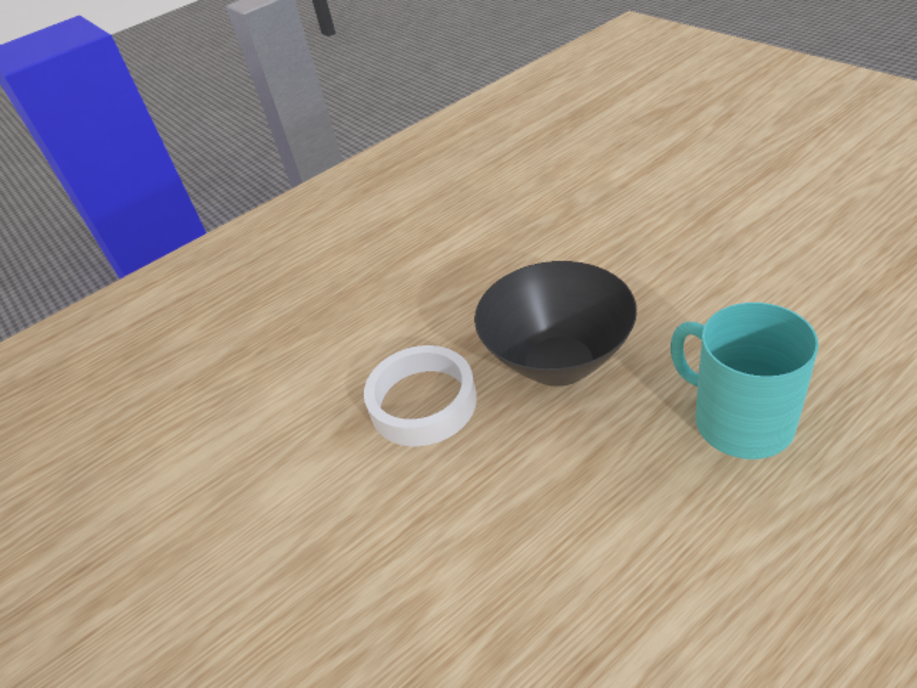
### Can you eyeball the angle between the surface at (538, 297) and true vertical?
~32°

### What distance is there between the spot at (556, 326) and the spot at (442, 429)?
~15.0 cm

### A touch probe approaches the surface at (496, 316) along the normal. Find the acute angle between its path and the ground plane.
~30°

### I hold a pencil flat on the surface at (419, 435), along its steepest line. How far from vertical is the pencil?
~1°

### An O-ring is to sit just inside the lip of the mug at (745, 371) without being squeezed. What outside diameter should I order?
~7.2 cm

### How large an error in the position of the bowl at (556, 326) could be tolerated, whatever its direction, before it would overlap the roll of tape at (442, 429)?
~2.7 cm

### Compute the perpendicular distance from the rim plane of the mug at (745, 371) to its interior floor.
~8.7 cm

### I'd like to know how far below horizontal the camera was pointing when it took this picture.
~43°

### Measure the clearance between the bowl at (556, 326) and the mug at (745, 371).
~3.0 cm

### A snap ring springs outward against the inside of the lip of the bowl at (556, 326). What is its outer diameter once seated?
~13.0 cm

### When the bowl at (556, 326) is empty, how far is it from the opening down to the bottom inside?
~5.8 cm

